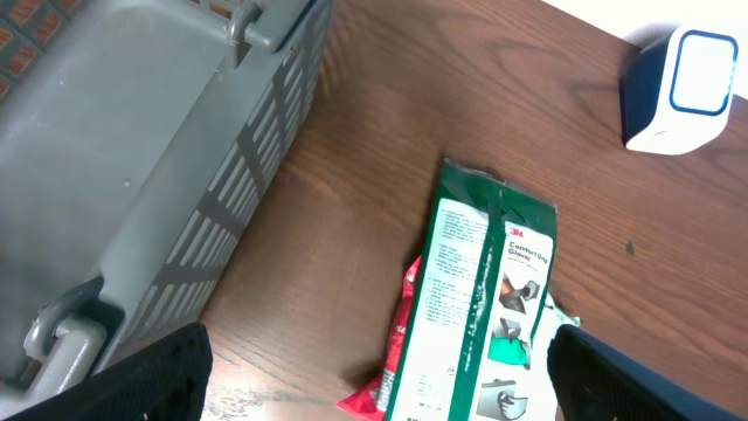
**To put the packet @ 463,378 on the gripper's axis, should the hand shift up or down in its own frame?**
down

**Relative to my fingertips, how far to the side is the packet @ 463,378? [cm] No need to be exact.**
right: 8 centimeters

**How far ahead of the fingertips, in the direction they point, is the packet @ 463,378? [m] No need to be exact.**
0.16 meters

